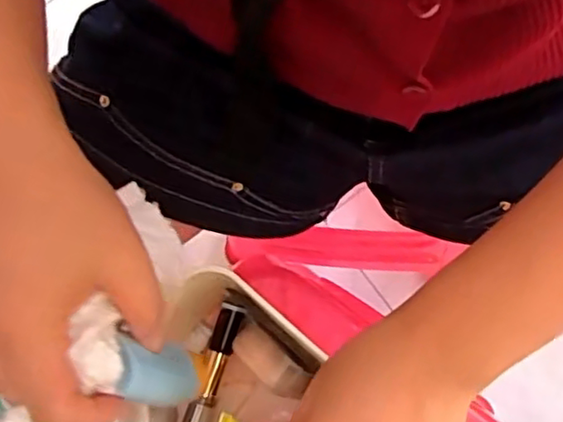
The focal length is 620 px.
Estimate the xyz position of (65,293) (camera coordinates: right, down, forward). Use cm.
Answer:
(-9.0, 3.5, 27.3)

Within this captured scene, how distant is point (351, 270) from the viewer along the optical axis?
2.969 ft

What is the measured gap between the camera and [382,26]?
0.951ft

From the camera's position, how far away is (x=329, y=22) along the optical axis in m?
0.293

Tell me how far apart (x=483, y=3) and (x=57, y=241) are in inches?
8.53

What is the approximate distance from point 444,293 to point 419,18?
0.418 feet

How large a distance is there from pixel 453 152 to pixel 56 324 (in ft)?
0.772

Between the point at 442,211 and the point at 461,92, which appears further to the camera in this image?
the point at 442,211

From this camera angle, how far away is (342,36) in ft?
0.971

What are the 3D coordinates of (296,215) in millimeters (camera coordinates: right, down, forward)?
(13, 3, 473)

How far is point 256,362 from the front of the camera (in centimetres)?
41.9

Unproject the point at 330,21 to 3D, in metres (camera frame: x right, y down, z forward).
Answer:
(0.024, -0.089, 0.292)

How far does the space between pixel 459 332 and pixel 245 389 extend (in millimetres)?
247

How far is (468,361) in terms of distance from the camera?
0.255m

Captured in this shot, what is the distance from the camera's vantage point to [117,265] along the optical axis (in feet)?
0.952

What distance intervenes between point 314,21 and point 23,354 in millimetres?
191

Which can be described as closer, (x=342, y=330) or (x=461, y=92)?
(x=461, y=92)

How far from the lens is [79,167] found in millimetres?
287

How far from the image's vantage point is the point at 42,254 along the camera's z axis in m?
0.271
